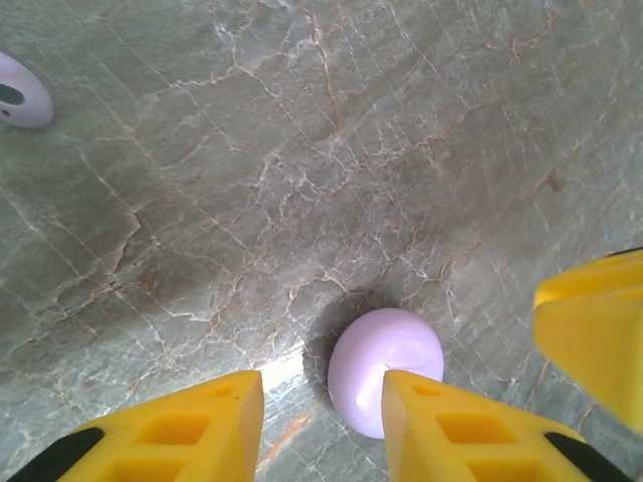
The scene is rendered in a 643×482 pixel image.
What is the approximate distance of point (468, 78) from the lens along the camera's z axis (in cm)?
17.7

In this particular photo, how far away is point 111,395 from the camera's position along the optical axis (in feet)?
0.39

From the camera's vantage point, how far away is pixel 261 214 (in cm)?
13.6

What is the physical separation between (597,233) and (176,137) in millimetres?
245

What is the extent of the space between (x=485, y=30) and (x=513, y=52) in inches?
0.84

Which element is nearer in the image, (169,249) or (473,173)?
(169,249)

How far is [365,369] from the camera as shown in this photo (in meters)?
0.14

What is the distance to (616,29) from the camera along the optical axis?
22.9cm

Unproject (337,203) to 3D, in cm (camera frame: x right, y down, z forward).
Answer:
(0.8, -1.5, 15.0)

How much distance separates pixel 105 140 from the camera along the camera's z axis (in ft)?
0.37

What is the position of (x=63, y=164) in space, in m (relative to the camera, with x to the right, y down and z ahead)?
(-0.070, -0.021, 0.108)

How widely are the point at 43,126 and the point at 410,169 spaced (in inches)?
5.03

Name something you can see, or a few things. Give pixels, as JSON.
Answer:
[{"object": "lilac case", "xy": [383, 367]}]

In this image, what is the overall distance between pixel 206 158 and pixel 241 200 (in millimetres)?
18

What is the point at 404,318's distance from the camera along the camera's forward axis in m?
0.15

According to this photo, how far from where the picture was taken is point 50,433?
0.11 metres

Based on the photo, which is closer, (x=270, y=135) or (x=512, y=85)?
(x=270, y=135)

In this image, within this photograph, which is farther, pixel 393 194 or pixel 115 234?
pixel 393 194
